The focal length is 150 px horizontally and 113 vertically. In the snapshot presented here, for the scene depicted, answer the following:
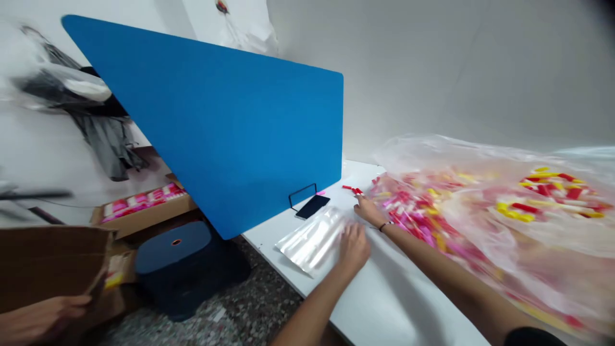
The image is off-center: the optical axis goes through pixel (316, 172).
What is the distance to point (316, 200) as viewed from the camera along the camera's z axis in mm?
658

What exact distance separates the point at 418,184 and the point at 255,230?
59.2 centimetres

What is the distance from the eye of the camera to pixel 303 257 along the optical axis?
384 mm

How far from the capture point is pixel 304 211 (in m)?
0.587

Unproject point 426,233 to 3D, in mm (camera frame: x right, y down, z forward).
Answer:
(276, 204, 381)

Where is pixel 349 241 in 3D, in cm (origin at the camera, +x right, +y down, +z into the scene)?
(8.3, 23.3, 38.1)

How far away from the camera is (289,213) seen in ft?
1.912

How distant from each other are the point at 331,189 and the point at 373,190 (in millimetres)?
198

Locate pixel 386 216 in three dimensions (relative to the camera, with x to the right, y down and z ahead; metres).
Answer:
(0.212, 0.180, 0.461)

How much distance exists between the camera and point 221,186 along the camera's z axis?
0.388 metres

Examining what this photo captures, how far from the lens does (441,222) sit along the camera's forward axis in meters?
0.373

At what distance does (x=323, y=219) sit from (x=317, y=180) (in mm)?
246

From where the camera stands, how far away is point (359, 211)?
460 mm

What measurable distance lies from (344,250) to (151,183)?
1.509 metres

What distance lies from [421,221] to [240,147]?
537 mm

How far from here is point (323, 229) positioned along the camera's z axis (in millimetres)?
458

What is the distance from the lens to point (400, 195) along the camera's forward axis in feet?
1.548
